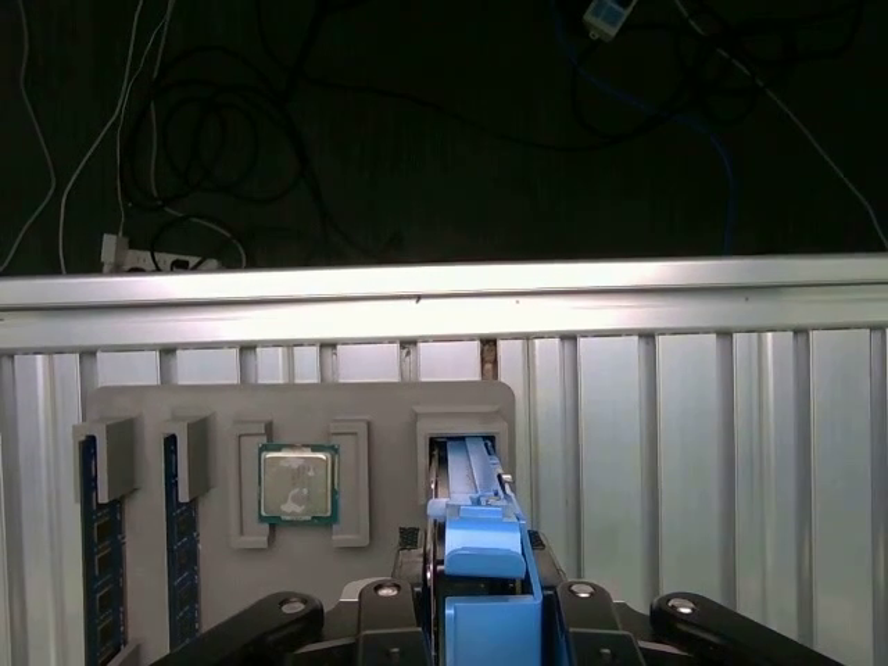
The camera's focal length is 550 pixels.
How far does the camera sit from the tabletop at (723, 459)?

27.9cm

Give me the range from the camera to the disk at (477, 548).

12.2cm

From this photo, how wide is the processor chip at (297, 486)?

3.7cm

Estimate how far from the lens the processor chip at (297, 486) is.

25.3cm

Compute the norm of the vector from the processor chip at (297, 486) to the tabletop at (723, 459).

21.3cm

